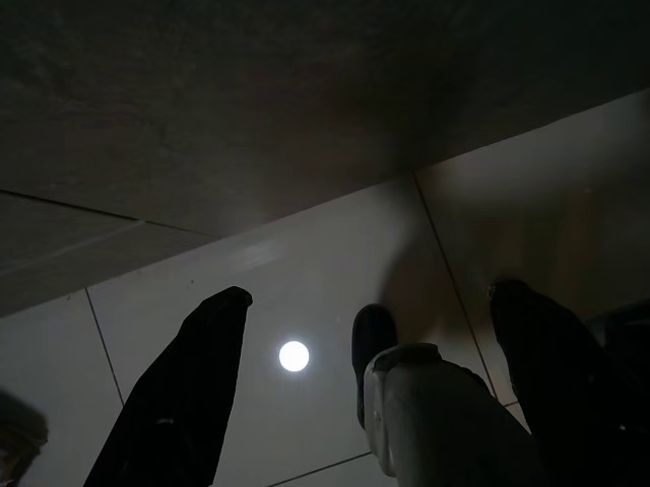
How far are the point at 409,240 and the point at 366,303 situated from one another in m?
0.118

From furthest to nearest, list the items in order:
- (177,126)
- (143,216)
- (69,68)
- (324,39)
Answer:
(143,216)
(177,126)
(324,39)
(69,68)

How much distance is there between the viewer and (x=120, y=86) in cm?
15.8

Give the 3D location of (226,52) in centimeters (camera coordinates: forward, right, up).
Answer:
(15.7, -3.9, 7.2)

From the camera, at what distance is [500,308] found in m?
0.105

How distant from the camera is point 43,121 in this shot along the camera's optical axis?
0.542 ft

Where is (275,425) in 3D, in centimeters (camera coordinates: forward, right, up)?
(64.0, -8.3, -28.7)

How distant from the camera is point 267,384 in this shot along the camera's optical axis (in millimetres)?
640

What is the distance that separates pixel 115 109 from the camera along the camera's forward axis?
17.3cm

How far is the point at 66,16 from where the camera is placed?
0.116 meters

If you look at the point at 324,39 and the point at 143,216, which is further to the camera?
the point at 143,216

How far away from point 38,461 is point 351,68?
2.534 feet

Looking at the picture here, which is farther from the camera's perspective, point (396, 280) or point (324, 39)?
point (396, 280)

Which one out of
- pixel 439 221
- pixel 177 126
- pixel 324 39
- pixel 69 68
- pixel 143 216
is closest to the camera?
pixel 69 68

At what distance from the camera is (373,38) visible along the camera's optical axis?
181 mm

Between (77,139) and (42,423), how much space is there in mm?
655

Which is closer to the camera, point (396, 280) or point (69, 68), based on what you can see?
point (69, 68)

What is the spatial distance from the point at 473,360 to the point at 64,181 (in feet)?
1.925

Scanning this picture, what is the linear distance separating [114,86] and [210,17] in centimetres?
5.1

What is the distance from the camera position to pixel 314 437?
640 mm

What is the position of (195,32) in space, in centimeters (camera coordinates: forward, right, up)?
(14.0, -4.5, 7.1)

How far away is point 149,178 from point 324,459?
21.47 inches

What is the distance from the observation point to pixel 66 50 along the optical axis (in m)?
0.129
